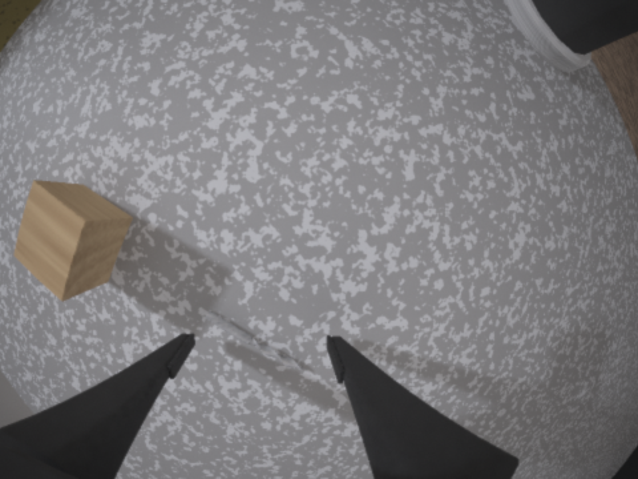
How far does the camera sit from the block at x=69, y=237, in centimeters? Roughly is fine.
About 9 cm
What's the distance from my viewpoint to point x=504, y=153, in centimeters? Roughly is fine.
About 15 cm
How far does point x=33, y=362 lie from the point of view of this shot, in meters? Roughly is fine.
About 0.13 m
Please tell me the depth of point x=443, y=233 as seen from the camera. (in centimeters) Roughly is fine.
About 15 cm
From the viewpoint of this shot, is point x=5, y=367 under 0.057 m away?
No
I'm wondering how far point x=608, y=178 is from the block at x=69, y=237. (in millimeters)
About 366 mm
